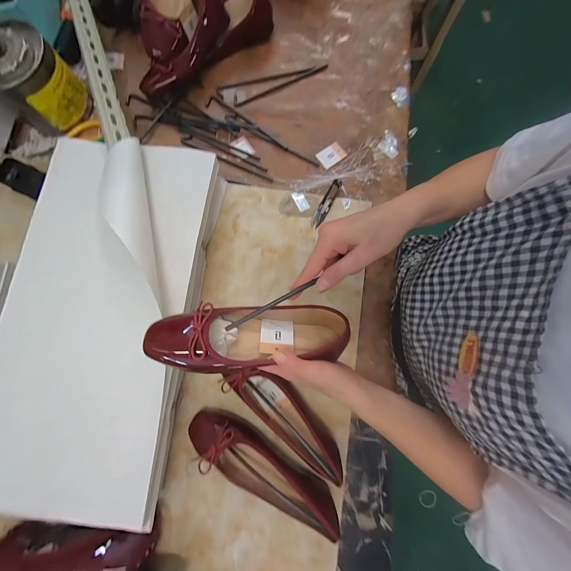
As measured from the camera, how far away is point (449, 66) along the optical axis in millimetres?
1332

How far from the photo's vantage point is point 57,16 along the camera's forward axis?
0.51 metres

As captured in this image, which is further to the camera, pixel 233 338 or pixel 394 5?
pixel 394 5

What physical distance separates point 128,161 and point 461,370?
0.49 meters

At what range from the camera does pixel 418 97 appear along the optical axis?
143.2 cm

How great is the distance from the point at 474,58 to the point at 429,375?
6.182ft

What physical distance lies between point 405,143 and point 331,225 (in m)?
0.39

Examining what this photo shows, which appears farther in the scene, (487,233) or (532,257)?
(487,233)

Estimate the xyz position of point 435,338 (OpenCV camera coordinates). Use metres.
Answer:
(0.170, 0.060, 0.281)

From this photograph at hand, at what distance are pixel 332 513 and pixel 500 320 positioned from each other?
13.50 inches

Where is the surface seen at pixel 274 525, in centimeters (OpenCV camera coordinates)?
(-1.8, 37.1, 38.3)

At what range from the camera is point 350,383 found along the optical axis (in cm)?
29.3

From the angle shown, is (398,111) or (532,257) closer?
(532,257)

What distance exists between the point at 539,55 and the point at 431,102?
555 mm

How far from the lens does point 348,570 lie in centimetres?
38.5

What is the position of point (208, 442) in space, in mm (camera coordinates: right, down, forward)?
(-115, 235, 371)

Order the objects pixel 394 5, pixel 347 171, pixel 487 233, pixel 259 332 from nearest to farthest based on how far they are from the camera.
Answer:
pixel 487 233 → pixel 259 332 → pixel 347 171 → pixel 394 5

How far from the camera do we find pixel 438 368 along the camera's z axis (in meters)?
0.27

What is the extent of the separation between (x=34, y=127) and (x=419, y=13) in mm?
1563

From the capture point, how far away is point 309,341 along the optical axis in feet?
1.11

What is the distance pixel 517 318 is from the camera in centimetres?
19.7

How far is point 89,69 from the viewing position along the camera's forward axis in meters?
0.43

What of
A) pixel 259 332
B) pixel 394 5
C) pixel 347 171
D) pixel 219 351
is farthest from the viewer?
pixel 394 5
